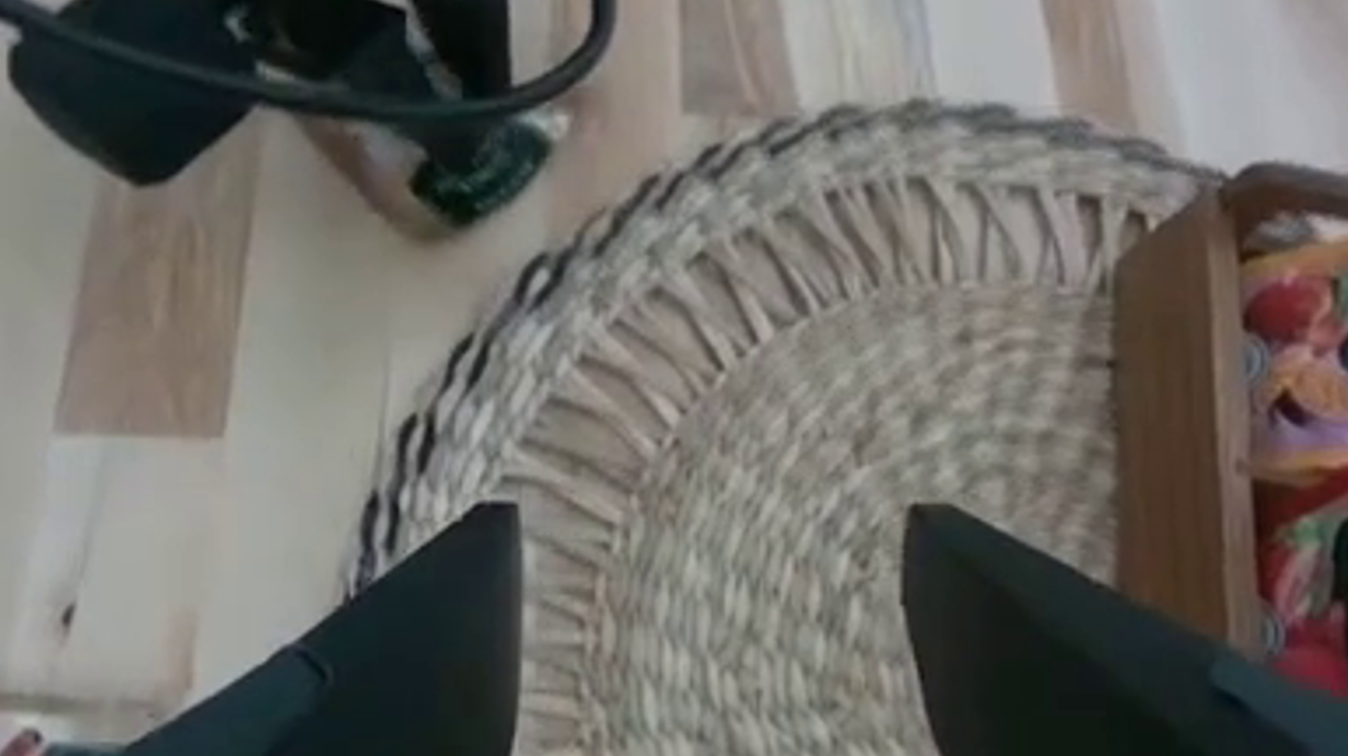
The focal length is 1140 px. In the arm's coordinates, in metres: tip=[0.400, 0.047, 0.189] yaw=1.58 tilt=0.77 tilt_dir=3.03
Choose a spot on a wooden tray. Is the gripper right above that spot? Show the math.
Wooden tray: at (1181, 390)
Spot straight below the gripper: (557, 721)
Error right in the picture ≈ 0.166 m
Error up in the picture ≈ 0.083 m
Picture right, in the arm's axes = (cos(yaw), sin(yaw)) = (cos(1.58), sin(1.58)) = (-0.009, 1.000)
Picture up, in the arm's axes = (-sin(yaw), cos(yaw)) = (-1.000, -0.009)
Move = error right × picture right + error up × picture up = 0.166 × (-0.009, 1.000) + 0.083 × (-1.000, -0.009) = (-0.084, 0.165) m
New position = tip + move = (0.400, 0.047) + (-0.084, 0.165) = (0.316, 0.212) m
Length of the move = √((-0.084)² + 0.165²) = 0.185 m
Lined up (within 0.02 m)? 0.185 ≥ 0.02, so no
